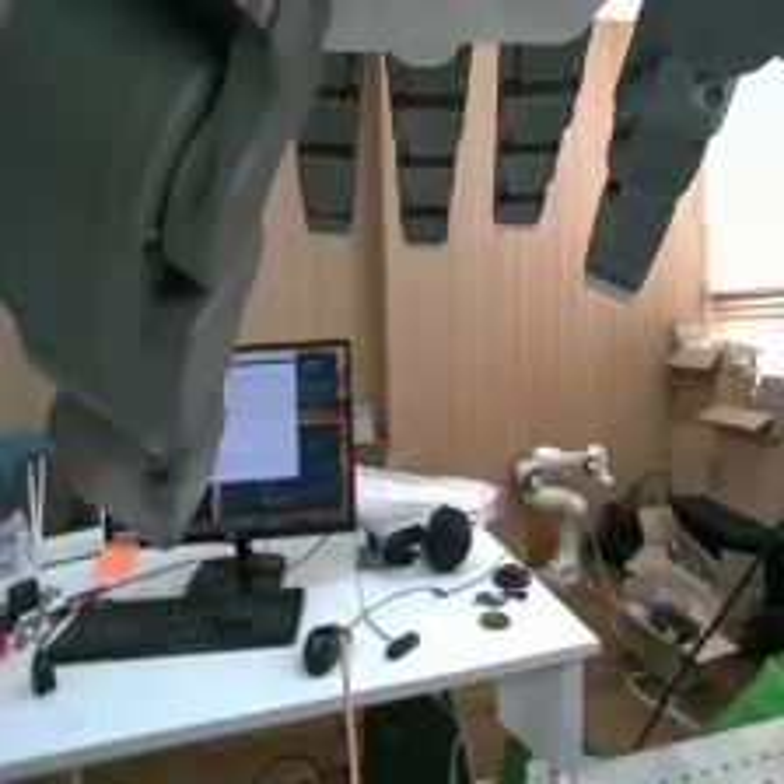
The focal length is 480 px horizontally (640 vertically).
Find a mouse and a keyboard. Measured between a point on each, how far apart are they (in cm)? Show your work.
Mouse: at (323, 649), depth: about 77.8 cm
Keyboard: at (152, 628), depth: about 88.0 cm
Difference across the image: about 33.3 cm
Depth difference = 88.0 - 77.8 = 10.2 cm
Distance = sqrt(difference across the image^2 + depth difference^2) = sqrt(33.3^2 + 10.2^2) = 34.8 cm
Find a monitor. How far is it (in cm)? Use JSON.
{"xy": [285, 463], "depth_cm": 105.6}
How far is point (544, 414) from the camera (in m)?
2.84
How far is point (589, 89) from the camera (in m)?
2.88
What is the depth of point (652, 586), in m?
2.11
